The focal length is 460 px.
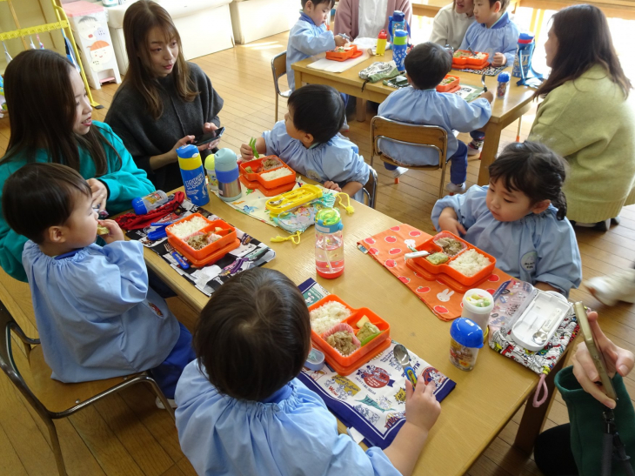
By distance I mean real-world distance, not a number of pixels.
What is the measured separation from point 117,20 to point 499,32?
13.2 ft

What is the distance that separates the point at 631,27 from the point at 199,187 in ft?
18.9

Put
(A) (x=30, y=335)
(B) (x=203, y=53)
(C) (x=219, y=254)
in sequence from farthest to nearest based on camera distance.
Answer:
(B) (x=203, y=53), (A) (x=30, y=335), (C) (x=219, y=254)

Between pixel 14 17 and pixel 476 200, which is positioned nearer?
pixel 476 200

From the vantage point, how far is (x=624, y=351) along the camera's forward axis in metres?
1.10

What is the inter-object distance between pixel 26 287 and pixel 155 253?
1556 mm

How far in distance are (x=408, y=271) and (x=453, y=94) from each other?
5.22ft

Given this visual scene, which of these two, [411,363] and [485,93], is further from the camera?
[485,93]

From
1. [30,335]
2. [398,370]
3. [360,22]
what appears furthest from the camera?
[360,22]

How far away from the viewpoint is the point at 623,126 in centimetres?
241

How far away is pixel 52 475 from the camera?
5.79ft

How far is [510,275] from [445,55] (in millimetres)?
1598

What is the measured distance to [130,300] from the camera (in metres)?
1.38

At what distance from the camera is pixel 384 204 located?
323 cm

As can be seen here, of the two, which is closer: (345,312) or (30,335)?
(345,312)

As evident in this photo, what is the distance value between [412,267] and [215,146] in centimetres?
140

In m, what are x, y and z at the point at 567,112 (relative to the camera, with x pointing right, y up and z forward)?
(1.30, 0.65, 2.39)

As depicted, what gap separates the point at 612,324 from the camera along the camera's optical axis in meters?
2.28

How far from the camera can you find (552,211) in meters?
1.57

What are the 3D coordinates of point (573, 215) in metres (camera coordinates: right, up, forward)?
(1.51, 0.13, 2.72)

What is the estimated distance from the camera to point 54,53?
1.60 metres

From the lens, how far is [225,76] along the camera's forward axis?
548 cm

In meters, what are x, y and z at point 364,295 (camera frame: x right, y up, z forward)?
(0.14, -0.17, 1.39)
